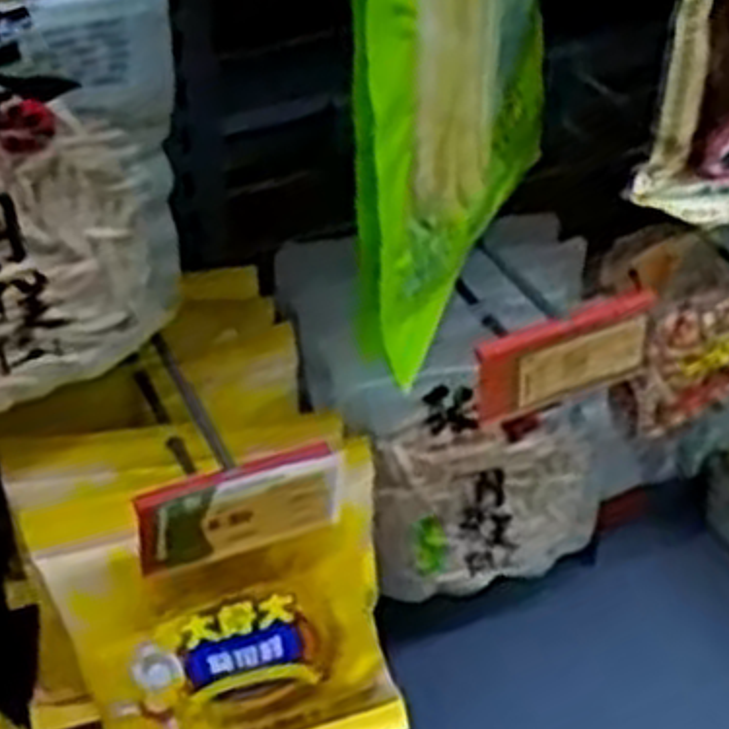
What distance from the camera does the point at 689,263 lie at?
71.3cm

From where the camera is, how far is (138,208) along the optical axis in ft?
1.68

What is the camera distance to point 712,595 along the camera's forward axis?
3.045 feet

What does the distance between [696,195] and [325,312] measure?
18.1 centimetres

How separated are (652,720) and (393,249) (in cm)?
51.4

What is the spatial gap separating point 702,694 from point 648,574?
8.7 centimetres

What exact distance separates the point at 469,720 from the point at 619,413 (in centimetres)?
30.0

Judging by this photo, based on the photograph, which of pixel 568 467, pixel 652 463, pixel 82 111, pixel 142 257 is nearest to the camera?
pixel 82 111

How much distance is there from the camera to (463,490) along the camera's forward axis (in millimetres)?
719

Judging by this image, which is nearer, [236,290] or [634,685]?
[236,290]

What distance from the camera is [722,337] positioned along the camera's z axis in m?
0.73

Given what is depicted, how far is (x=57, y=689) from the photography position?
694 mm

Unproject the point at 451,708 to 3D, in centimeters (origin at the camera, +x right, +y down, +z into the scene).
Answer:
(5.6, 22.0, 93.5)

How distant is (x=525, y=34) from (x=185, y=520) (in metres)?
0.24

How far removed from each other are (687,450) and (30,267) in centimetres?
43.9

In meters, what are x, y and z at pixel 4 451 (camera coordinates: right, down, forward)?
(-0.153, 0.037, 0.614)

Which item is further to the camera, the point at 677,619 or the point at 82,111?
the point at 677,619

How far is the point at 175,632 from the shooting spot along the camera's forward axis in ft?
2.06

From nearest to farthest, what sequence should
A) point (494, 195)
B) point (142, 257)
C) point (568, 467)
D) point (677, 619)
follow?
point (142, 257), point (494, 195), point (568, 467), point (677, 619)

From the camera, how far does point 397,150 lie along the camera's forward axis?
0.51 m

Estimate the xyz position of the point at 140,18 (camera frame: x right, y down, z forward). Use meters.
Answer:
(-0.073, -0.113, 0.464)

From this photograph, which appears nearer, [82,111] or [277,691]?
[82,111]

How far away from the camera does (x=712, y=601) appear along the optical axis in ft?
3.05
